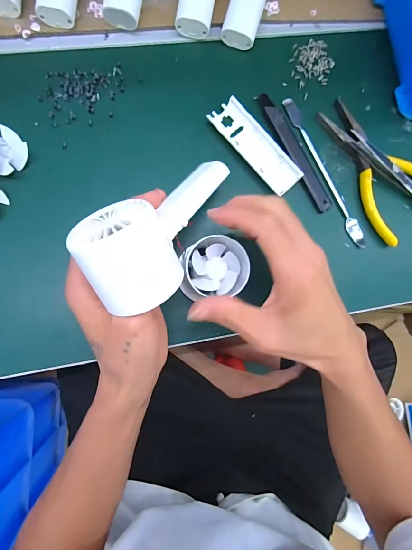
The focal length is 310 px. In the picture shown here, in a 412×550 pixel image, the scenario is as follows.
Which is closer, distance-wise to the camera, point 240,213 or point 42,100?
point 240,213

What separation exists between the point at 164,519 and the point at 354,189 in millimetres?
367

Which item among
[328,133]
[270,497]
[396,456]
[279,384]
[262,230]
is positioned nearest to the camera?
[262,230]

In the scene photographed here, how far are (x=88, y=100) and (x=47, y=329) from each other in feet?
0.76

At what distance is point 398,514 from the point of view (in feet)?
0.97

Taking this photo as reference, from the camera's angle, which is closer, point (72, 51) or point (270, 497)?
point (72, 51)

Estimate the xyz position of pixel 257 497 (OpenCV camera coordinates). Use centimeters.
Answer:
(6.5, 28.2, 39.8)

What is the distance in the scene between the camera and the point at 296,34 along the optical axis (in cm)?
33.1

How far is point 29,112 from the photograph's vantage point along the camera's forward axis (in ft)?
0.95

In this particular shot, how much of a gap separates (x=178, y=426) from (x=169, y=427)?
1.4 cm

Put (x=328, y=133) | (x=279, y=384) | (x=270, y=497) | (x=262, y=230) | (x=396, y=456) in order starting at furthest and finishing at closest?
(x=279, y=384)
(x=270, y=497)
(x=328, y=133)
(x=396, y=456)
(x=262, y=230)

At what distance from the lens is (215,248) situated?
25.5cm

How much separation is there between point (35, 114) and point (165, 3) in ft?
0.56

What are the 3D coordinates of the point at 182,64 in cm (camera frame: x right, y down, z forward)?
(-2.3, -21.0, 31.3)

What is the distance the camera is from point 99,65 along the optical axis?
0.994 ft

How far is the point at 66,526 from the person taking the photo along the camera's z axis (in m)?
0.26

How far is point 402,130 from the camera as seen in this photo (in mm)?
335

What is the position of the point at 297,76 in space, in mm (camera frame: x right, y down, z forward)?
(95, -206, 326)

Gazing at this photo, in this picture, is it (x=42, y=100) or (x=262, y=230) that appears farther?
(x=42, y=100)

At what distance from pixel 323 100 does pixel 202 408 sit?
45.5 centimetres

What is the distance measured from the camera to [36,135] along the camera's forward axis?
28.7 centimetres

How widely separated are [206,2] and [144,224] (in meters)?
0.26

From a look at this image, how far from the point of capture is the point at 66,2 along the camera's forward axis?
285mm
